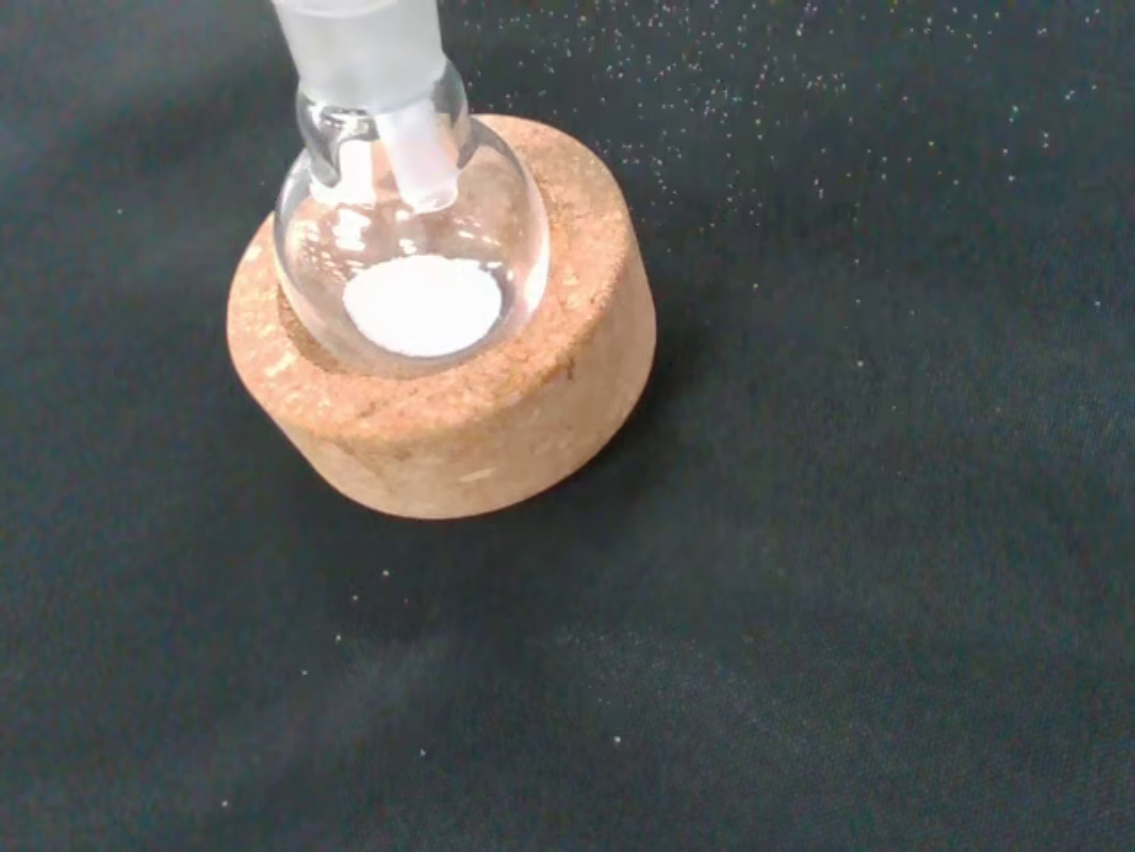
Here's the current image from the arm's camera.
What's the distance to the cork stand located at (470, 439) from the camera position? Close to 18 cm.
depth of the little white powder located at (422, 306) I'd say 19 cm.
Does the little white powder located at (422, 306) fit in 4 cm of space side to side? Yes
